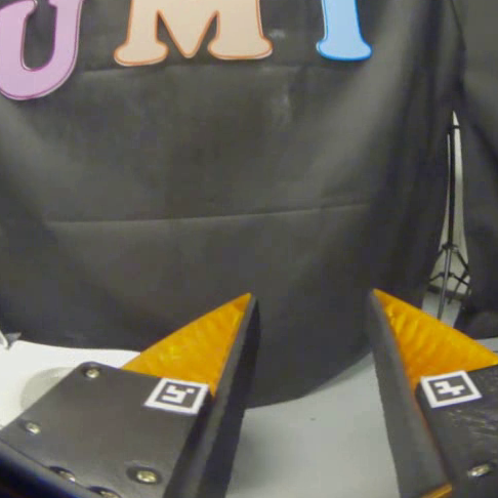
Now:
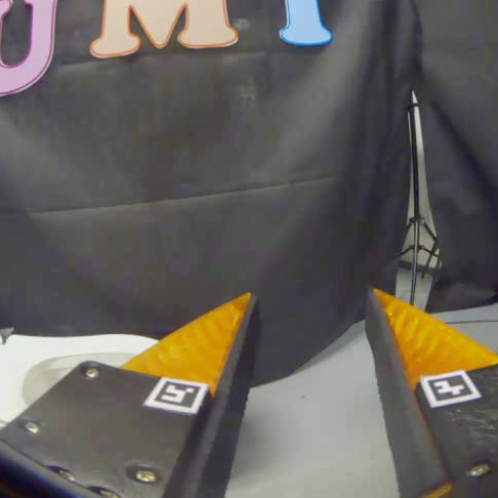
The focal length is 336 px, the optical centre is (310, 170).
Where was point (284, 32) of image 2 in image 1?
[321, 45]
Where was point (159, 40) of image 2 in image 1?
[188, 49]
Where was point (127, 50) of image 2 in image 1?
[154, 59]
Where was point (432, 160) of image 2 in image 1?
[471, 186]
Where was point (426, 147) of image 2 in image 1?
[465, 172]
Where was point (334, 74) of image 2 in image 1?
[373, 91]
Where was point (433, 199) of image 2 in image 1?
[469, 226]
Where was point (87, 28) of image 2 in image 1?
[112, 33]
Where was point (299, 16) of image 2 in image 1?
[338, 29]
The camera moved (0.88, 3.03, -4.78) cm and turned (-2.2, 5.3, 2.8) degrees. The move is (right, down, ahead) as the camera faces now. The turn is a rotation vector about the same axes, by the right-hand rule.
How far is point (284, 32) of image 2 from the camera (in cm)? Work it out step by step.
Match in image 1: (321, 45)
Lens distortion: too large to triangulate
Estimated depth ≈ 85.2 cm
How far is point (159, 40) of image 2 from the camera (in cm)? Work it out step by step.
Match in image 1: (188, 49)
Lens distortion: too large to triangulate
Estimated depth ≈ 70.5 cm
